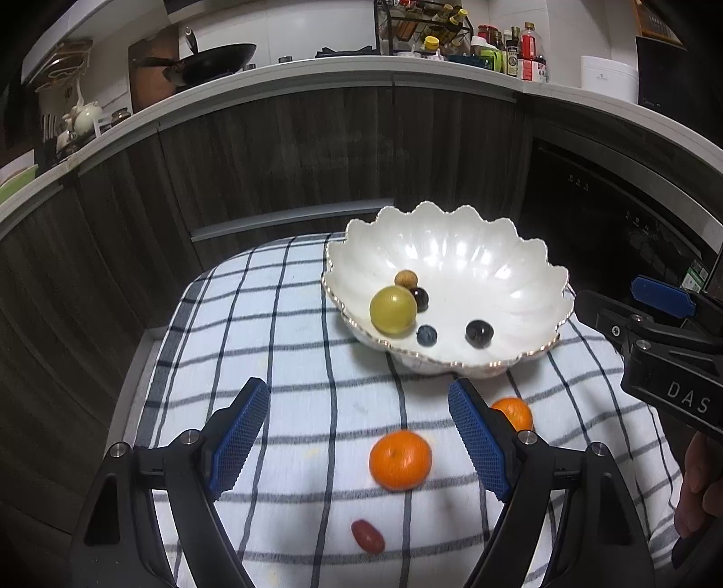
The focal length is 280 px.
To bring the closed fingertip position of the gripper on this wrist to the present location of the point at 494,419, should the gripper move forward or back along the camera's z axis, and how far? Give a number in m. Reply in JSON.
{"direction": "back", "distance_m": 0.049}

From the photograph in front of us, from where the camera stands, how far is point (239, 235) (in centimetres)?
70.0

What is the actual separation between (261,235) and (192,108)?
1.330 ft

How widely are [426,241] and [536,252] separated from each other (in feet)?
0.525

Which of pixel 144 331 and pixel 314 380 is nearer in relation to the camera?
pixel 314 380

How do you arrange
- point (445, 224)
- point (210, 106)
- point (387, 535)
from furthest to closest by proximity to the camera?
point (210, 106) > point (445, 224) > point (387, 535)

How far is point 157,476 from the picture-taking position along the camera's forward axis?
0.179 feet

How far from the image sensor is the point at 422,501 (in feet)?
0.558

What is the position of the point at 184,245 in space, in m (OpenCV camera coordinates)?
(-0.508, -0.183, 0.685)

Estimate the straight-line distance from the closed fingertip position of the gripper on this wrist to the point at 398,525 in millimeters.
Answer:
131

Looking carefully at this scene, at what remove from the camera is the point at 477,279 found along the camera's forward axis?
35.6 centimetres

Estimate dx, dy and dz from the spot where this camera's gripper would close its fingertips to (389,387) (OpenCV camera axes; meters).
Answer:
(0.029, 0.040, 0.121)

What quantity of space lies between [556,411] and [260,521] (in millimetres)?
281

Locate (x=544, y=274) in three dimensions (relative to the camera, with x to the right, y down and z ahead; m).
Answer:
(0.232, -0.042, 0.287)

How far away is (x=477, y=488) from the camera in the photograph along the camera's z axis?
17.1 cm

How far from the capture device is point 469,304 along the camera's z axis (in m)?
0.321

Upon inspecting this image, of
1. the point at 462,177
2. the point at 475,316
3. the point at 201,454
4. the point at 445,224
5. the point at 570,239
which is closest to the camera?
the point at 201,454

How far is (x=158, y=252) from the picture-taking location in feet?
2.217

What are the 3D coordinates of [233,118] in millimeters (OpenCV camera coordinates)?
(-290, -443, 490)

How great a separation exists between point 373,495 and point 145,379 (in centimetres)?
100.9

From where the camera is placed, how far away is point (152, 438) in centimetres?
20.1

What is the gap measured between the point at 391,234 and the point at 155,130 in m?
0.652

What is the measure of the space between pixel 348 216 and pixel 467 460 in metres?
0.654

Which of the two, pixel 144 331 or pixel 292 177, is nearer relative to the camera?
pixel 292 177

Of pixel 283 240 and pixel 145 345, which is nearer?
pixel 283 240

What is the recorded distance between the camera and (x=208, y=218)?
65.1 cm

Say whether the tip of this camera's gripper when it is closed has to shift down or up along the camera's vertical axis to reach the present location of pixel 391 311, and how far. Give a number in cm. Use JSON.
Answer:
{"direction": "up", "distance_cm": 3.1}
